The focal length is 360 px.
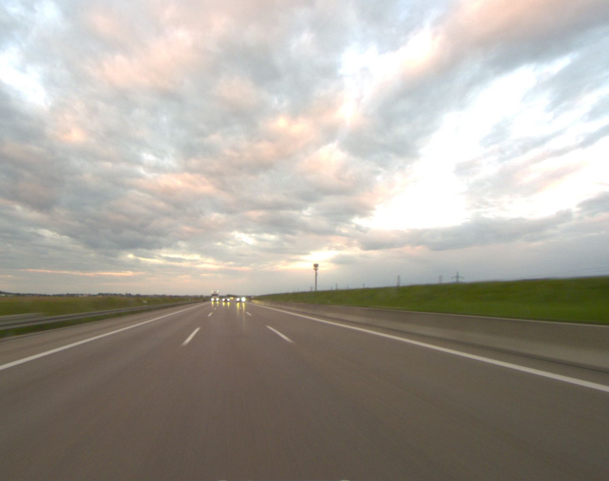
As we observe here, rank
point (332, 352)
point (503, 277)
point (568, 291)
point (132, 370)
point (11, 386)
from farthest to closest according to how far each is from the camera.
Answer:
1. point (503, 277)
2. point (568, 291)
3. point (332, 352)
4. point (132, 370)
5. point (11, 386)

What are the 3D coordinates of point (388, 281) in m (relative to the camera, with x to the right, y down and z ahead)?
(16.49, 9.00, 81.44)

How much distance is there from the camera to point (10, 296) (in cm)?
1821

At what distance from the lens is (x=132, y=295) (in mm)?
44565

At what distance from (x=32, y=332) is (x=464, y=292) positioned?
162 feet

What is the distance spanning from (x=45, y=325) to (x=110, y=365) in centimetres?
1139

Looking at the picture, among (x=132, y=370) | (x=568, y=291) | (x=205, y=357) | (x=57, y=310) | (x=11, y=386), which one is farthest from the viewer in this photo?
(x=568, y=291)

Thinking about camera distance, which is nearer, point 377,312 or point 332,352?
point 332,352

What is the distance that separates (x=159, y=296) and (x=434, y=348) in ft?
201

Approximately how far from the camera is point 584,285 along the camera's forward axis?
38.1 metres

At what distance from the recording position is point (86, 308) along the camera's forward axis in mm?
23876

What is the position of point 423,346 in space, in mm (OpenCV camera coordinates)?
(3456, 3255, 11710)

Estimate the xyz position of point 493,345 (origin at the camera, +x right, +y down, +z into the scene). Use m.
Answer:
(4.70, 2.80, 10.39)

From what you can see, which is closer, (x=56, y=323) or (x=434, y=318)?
(x=434, y=318)

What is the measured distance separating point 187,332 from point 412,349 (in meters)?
9.75

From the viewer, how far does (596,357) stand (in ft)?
26.2

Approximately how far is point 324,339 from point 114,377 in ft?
26.6

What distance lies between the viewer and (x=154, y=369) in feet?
24.6

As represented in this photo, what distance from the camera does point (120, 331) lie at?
1608cm

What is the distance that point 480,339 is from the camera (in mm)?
10944

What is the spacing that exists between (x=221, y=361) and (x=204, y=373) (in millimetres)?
1501

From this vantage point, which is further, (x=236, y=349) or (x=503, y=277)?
(x=503, y=277)

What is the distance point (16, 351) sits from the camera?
9719mm
